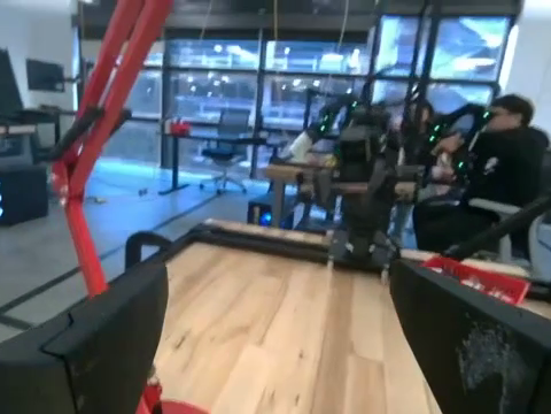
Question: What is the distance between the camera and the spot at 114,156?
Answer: 16.9 ft

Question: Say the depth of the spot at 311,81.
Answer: 14.0 ft

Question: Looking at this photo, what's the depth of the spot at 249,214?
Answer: 9.6 ft

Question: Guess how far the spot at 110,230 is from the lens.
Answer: 10.5 ft

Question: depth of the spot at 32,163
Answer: 11.9 ft

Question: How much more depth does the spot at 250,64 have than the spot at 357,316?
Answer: 12.7 ft

